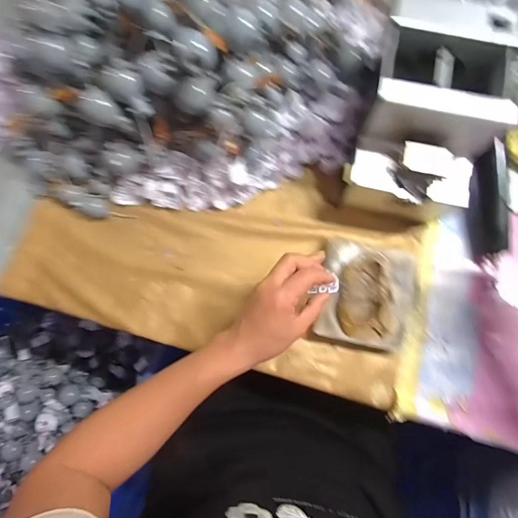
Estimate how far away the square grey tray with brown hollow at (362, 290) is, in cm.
39.9
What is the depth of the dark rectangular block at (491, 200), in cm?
41.3
